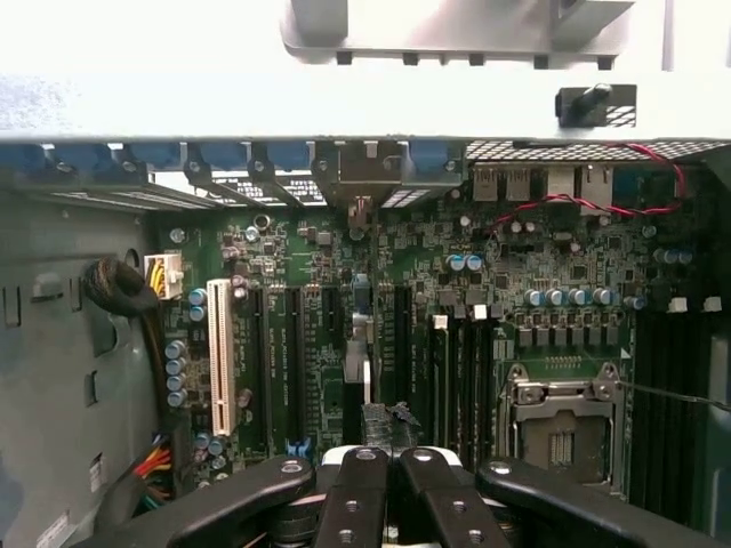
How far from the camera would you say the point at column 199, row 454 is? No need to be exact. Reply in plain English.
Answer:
Measured from the camera, the point at column 199, row 454 is 0.25m away.
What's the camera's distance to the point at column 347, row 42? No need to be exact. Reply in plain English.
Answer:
The distance between the lens and the point at column 347, row 42 is 0.26m.
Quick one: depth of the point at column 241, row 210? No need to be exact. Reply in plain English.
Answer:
The distance between the lens and the point at column 241, row 210 is 0.25m.
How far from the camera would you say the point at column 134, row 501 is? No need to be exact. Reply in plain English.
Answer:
The photo places the point at column 134, row 501 at a depth of 0.20m.
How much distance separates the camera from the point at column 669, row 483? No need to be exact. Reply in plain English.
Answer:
Along the camera's viewing axis, the point at column 669, row 483 is 0.27m out.
